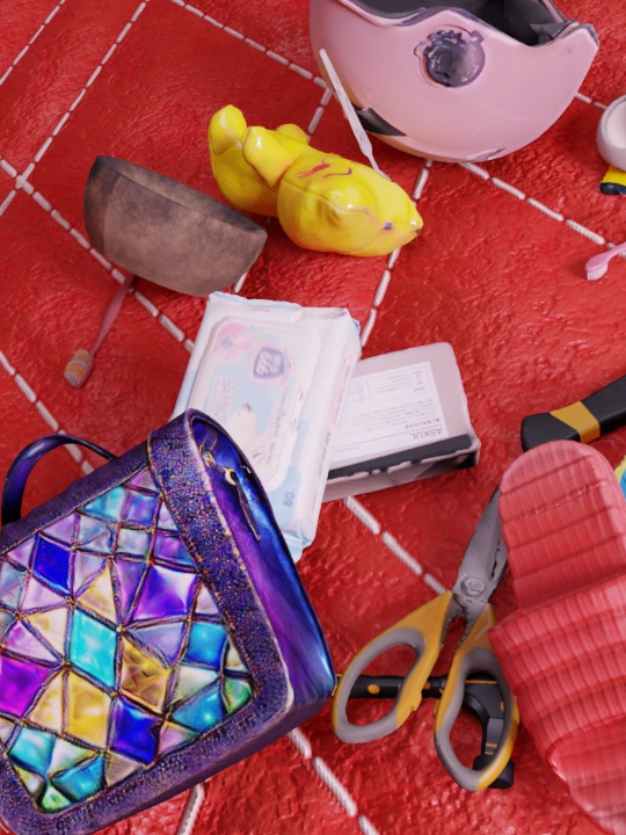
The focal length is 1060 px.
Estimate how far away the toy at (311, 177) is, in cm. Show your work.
Endpoints: (210, 120), (417, 236)
True size ≈ 20.8 cm
Size in the image = √((417 − 210)² + (236 − 120)²) = 237 px
Depth = focal length × true size ÷ size in the image = 1060 × 20.8 ÷ 237 = 93.0 cm
